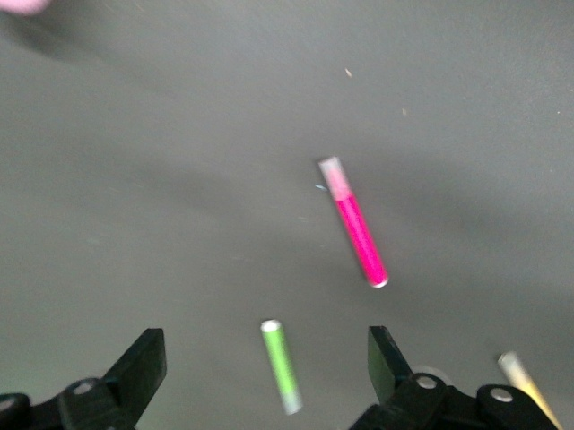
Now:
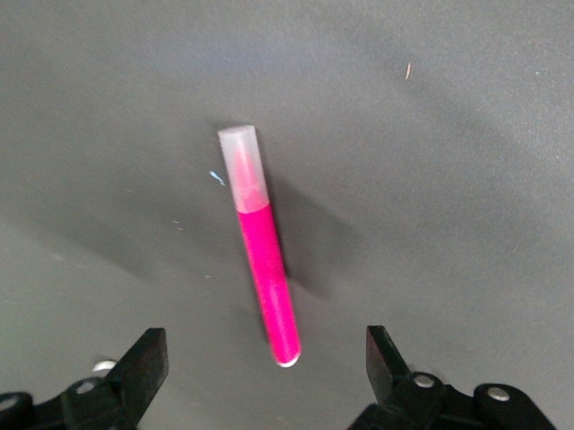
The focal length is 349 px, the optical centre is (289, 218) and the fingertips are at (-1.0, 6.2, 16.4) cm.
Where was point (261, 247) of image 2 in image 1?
[353, 216]
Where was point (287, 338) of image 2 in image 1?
[376, 267]
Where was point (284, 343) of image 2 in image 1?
[374, 270]
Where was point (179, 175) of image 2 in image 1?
[300, 190]
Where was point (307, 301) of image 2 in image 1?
[384, 245]
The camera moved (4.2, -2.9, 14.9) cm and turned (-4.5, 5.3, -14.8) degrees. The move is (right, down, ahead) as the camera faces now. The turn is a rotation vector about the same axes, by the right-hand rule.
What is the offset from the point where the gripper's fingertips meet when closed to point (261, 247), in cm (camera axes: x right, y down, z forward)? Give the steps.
Match in image 1: (353, 216)
Lens distortion: small
Corrected for the turn = (353, 216) rotated by (4.5, -5.3, 14.8) degrees = (322, 201)
Shift in x = 322 - 261 = 61 px
Pixels from centre = 322 - 289 = 33 px
Depth = (focal length * move right - pixels from centre * move ahead) / shift = (349 * 4.2 - 33 * 14.9) / 61 = (1465.8 - 491.7) / 61 = 974.1 / 61 = 16.0 cm
Right of the camera = (x - centre x) * depth / focal length = (261 - 289) * 16.0 / 349 = -1.3 cm
Down from the camera = (y - centre y) * depth / focal length = (247 - 218) * 16.0 / 349 = 1.3 cm
Offset = (right, down, depth) - fingertips = (-1.3, 1.3, 16.0) - (-1.0, 6.2, 16.4) = (-0.3, -4.9, -0.4) cm
Between the fingers? no
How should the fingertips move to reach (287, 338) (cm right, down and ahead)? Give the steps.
Match in image 1: (376, 267)
Lens distortion: small
Corrected for the turn = (376, 267) rotated by (4.5, -5.3, 14.8) degrees = (331, 255)
Shift in y = 255 - 338 = -83 px
Pixels from centre = 255 - 218 = 37 px
Depth = (focal length * move down - pixels from centre * move ahead) / shift = (349 * (-2.9) - 37 * 14.9) / (-83) = (-1012.1 - 551.3) / (-83) = -1563.4 / (-83) = 18.8 cm
Right of the camera = (x - centre x) * depth / focal length = (287 - 289) * 18.8 / 349 = -0.1 cm
Down from the camera = (y - centre y) * depth / focal length = (338 - 218) * 18.8 / 349 = 6.5 cm
Offset = (right, down, depth) - fingertips = (-0.1, 6.5, 18.8) - (-1.0, 6.2, 16.4) = (0.9, 0.3, 2.4) cm
Between the fingers? no
